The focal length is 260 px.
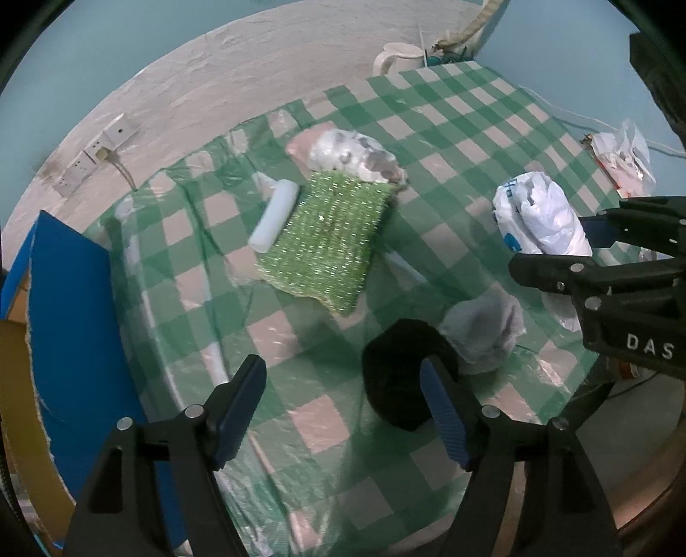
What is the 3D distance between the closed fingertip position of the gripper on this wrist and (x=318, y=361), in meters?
0.05

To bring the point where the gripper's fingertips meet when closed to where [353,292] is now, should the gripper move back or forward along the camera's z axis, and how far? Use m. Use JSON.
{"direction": "forward", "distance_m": 0.059}

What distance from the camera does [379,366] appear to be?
13.7 cm

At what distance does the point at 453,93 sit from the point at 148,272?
423mm

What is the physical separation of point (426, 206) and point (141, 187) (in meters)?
0.30

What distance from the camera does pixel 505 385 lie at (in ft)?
0.51

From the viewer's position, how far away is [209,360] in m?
0.17

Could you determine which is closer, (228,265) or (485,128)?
(228,265)

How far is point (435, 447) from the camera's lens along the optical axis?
14.8 centimetres

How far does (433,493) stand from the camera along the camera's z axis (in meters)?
0.13

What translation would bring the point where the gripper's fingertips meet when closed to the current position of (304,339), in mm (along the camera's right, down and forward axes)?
(-26, 2, 54)

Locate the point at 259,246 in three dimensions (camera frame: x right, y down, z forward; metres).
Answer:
(-0.065, -0.034, 0.198)

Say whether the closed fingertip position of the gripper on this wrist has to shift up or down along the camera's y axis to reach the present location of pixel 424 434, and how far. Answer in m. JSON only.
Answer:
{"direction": "down", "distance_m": 0.064}

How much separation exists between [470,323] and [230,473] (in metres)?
0.19

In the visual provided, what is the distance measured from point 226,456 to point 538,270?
0.15 meters

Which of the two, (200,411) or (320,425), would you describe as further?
(320,425)

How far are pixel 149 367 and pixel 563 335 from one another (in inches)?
13.54

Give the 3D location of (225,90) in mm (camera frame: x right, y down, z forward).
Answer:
(-330, -565, 536)

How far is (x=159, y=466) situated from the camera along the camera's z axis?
140 millimetres

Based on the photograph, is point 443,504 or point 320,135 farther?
point 320,135

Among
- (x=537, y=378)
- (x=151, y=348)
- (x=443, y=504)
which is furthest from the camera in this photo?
(x=151, y=348)

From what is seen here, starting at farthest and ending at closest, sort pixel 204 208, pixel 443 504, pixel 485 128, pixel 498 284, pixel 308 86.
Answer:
pixel 308 86 > pixel 485 128 > pixel 204 208 > pixel 498 284 > pixel 443 504

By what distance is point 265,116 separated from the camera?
23.3cm

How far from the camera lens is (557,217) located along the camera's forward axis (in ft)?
0.30

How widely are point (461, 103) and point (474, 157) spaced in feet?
0.35

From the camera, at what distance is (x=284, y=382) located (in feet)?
0.56

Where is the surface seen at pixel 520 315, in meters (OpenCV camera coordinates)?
(0.112, 0.017, 0.137)
